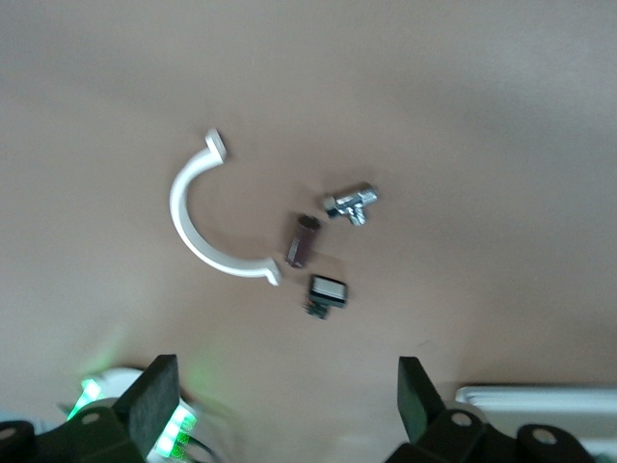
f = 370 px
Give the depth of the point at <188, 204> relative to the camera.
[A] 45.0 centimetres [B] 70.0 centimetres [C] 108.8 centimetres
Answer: A
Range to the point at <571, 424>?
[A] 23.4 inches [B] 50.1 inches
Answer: A
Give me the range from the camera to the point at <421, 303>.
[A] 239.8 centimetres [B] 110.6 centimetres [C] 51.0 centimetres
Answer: C
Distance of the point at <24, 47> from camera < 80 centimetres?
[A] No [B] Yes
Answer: B
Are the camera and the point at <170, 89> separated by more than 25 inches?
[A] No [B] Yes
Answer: A
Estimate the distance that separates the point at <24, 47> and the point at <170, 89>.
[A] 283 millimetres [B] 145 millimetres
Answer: B
